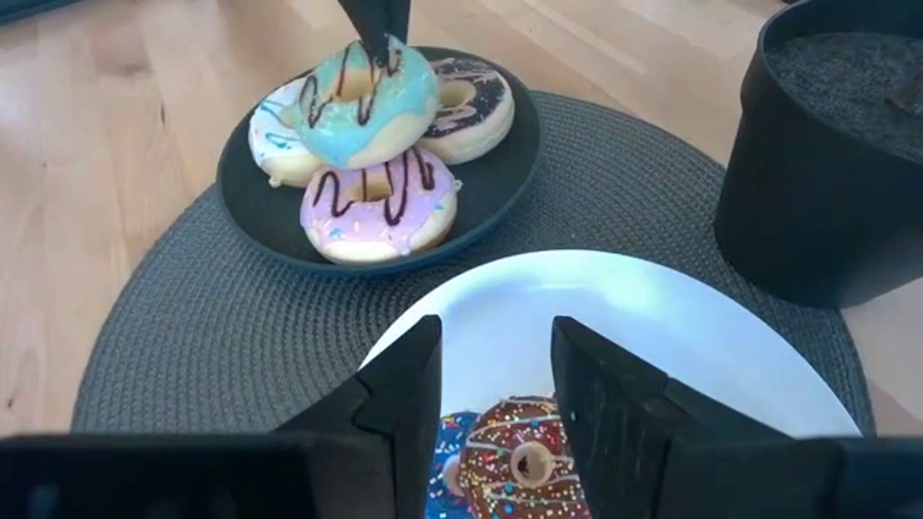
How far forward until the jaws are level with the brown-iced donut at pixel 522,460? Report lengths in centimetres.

2.9 centimetres

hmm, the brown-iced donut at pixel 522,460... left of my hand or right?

Right

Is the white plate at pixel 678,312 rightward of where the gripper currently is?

Yep

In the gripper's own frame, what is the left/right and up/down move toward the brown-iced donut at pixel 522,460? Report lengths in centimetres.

1.0 centimetres to the right, then 6.5 centimetres down

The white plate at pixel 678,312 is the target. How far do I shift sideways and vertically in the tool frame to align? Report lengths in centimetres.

9.0 centimetres to the right, then 4.4 centimetres down

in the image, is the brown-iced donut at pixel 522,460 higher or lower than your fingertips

Lower

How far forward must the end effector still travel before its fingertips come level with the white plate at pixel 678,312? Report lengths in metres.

0.098 metres

